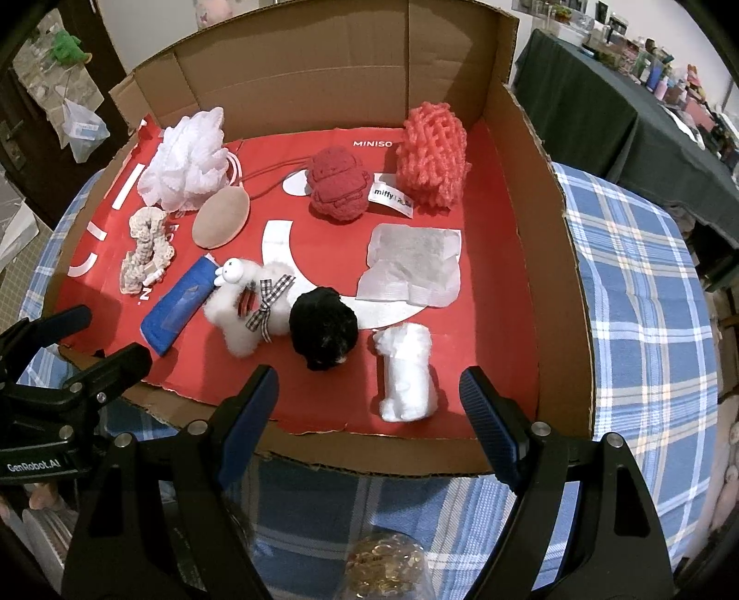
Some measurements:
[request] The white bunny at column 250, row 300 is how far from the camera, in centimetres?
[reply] 16.0 centimeters.
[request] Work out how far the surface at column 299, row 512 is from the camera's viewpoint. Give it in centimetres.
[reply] 12.0 centimeters.
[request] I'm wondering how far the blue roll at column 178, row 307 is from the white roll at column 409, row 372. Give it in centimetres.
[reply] 14.8 centimeters.
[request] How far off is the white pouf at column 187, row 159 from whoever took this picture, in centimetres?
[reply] 16.8 centimeters.
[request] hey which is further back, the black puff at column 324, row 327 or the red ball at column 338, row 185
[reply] The red ball.
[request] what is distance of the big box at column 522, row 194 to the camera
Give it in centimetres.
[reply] 13.9 centimeters.
